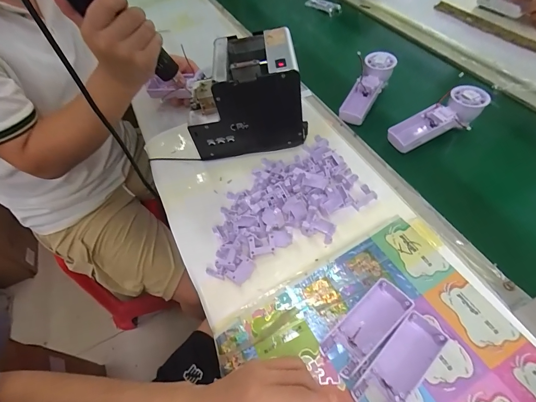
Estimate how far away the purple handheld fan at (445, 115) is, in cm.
53.1
